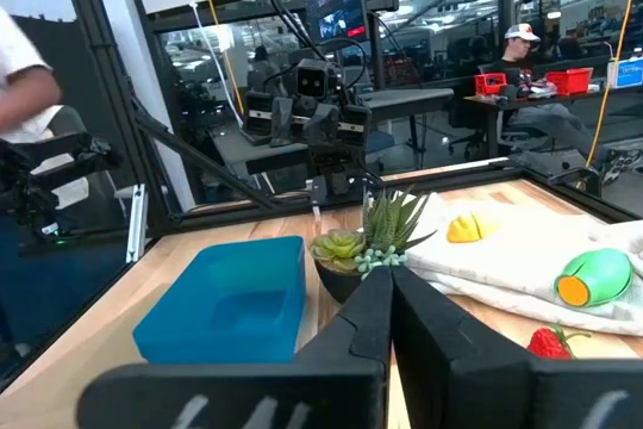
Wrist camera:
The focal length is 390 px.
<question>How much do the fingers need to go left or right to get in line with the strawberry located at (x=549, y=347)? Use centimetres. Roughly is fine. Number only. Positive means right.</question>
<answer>+14</answer>
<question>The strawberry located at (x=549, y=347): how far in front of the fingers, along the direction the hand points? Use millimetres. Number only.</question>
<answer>154</answer>
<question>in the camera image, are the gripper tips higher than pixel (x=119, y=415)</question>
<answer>yes</answer>
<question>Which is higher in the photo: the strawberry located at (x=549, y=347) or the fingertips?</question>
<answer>the fingertips</answer>
